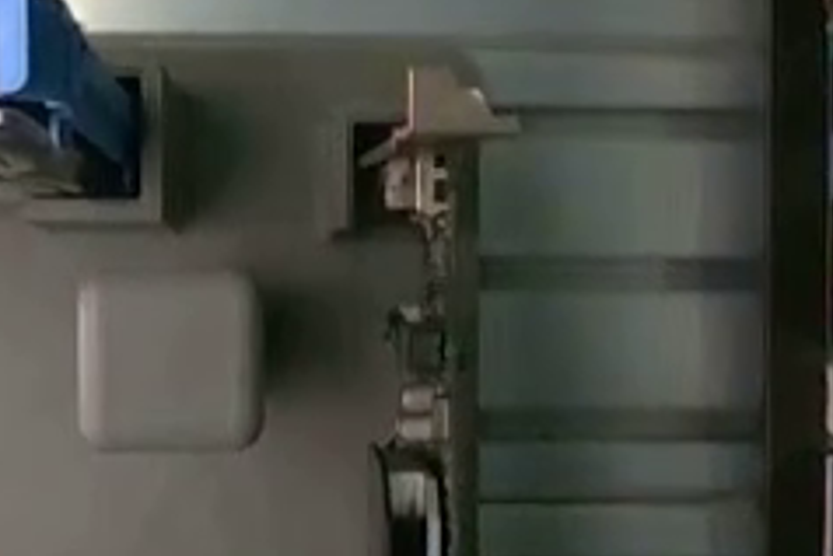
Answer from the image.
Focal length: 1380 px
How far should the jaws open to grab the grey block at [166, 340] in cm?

2.9cm

